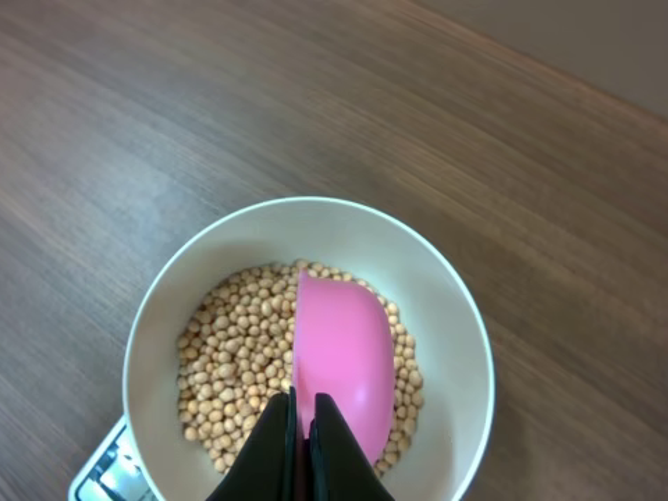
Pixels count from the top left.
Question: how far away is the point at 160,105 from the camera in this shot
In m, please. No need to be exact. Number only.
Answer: 0.38

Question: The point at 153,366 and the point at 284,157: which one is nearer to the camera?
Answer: point at 153,366

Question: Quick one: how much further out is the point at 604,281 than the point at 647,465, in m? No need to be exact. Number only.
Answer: 0.04

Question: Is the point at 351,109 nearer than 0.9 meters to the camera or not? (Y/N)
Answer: Y.

